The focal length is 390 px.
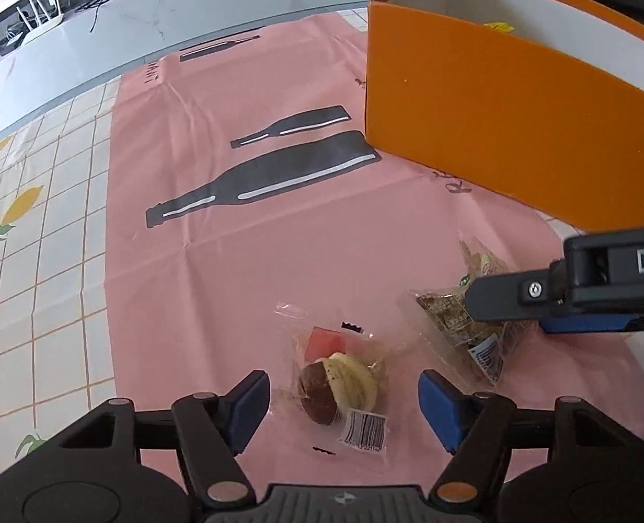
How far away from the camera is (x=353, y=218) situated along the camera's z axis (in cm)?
24.8

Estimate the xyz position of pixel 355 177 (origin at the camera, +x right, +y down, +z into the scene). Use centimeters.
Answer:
(2.3, -5.9, 26.7)

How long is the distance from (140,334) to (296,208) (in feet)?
0.417

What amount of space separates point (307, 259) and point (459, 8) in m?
0.325

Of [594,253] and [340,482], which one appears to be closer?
[594,253]

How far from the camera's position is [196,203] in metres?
0.267

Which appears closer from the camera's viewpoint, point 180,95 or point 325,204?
point 325,204

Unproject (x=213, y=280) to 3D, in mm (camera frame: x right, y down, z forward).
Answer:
(-66, 11, 230)

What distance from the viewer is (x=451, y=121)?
230mm

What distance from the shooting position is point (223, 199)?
267mm

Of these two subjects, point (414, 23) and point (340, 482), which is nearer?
point (340, 482)

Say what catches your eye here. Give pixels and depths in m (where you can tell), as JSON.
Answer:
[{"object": "grey counter", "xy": [159, 24], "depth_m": 1.274}, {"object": "brown-and-cream cake", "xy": [341, 386]}, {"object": "orange box", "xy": [525, 114], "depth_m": 0.197}, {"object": "pink cloth", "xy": [238, 302], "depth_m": 0.220}]

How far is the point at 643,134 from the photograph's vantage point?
0.156 m

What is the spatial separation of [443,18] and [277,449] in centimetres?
24.2

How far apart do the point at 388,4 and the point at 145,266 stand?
8.64 inches

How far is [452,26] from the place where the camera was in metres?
0.178

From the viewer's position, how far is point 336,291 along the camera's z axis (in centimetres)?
22.0

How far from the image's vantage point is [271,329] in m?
0.210
